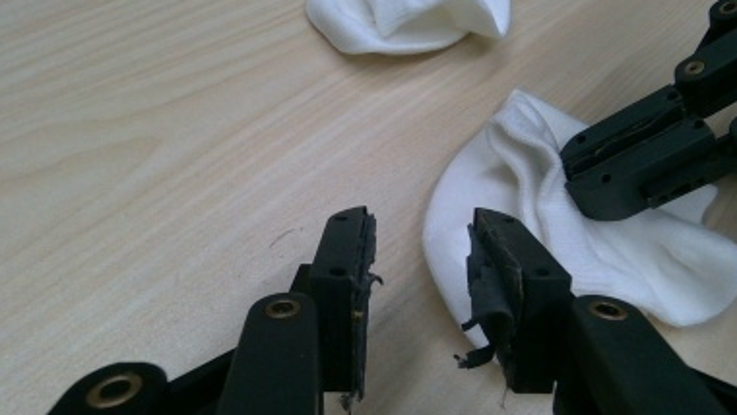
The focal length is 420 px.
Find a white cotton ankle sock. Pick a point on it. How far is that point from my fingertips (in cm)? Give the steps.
Where the fingertips would meet: pixel (422, 251), depth ≈ 11.4 cm
White cotton ankle sock: pixel (373, 22), depth ≈ 18.1 cm
Forward = object depth − fingertip depth = 18.1 − 11.4 = 6.7 cm
Right of the fingertips ≈ -1.5 cm
Down from the fingertips ≈ -9.4 cm
Distance = √(forward² + right² + down²) = √(6.7² + (-1.5)² + (-9.4)²) = 11.6 cm
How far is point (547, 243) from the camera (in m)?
0.118
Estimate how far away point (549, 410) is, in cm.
11.5
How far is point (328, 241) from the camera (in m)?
0.084
